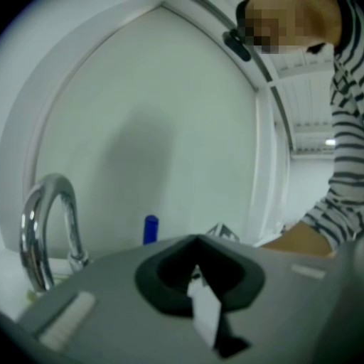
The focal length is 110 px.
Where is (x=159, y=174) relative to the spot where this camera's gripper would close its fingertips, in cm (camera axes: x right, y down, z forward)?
(-11.4, -8.4, 33.2)

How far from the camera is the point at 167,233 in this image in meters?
0.480

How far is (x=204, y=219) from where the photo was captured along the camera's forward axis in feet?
2.019

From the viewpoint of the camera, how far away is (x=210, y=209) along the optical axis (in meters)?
0.634

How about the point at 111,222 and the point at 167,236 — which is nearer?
the point at 111,222

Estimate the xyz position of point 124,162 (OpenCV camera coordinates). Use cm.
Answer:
(-20.5, -6.9, 36.3)

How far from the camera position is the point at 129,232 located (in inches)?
15.21

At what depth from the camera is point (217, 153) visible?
2.054ft

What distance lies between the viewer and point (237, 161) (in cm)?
76.9

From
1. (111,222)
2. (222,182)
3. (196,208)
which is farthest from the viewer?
(222,182)

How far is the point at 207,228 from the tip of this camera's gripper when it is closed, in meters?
0.597

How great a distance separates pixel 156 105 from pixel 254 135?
3.535 feet

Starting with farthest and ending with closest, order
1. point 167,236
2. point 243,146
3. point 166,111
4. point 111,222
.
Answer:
point 243,146
point 167,236
point 166,111
point 111,222

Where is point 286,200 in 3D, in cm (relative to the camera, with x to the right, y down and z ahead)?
(355.7, 66.3, 263.1)

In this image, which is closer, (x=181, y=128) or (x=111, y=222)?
(x=111, y=222)

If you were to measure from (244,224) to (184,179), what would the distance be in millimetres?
924

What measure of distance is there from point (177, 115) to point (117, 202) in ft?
1.465

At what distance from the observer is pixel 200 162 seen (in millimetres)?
553

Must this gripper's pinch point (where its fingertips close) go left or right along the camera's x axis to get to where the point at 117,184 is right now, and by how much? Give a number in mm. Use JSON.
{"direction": "left", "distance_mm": 250}

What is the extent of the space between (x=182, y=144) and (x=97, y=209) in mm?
430

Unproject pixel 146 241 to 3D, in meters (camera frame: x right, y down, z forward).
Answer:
(-0.072, 0.117, 0.196)

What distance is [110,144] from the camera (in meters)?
0.330

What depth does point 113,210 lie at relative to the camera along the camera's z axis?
35.2cm

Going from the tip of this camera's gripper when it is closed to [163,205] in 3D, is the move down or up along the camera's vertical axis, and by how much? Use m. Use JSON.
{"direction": "down", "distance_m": 0.050}

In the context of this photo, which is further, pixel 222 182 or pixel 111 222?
pixel 222 182

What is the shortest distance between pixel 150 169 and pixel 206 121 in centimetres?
42.3

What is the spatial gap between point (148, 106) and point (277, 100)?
7.043 ft
